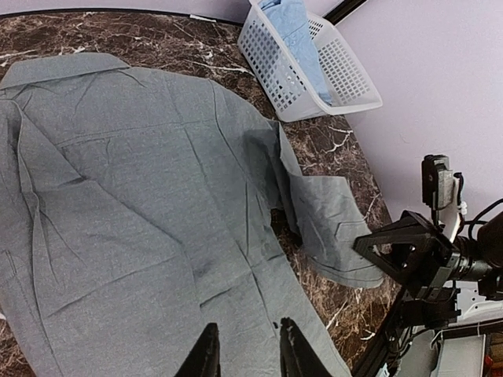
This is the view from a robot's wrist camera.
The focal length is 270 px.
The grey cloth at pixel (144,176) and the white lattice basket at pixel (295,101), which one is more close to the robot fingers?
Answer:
the grey cloth
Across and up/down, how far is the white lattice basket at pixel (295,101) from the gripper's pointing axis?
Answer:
right by 7.7 cm, up by 4.8 cm
